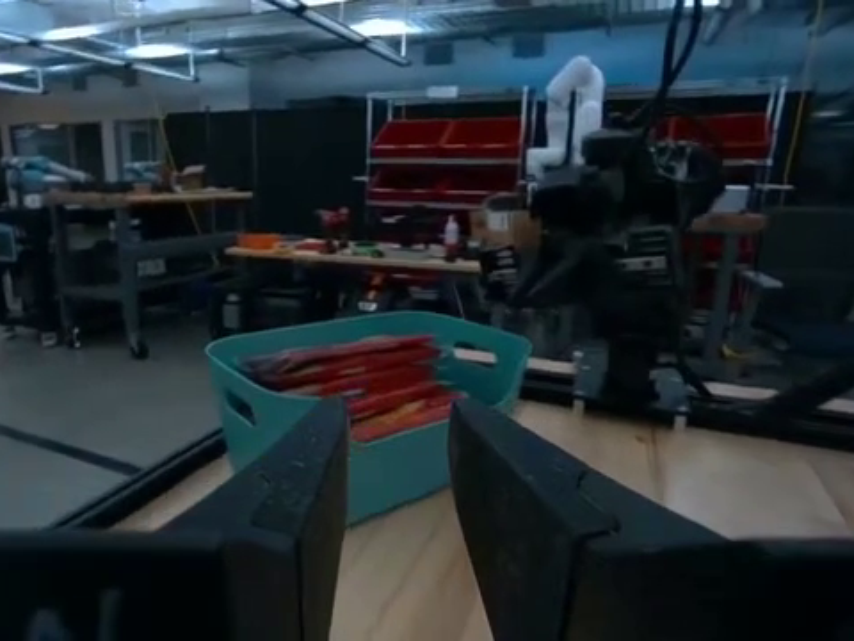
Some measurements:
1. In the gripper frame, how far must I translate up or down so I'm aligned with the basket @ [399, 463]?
20.0 centimeters down.
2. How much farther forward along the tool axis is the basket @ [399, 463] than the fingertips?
Approx. 29.3 centimeters.
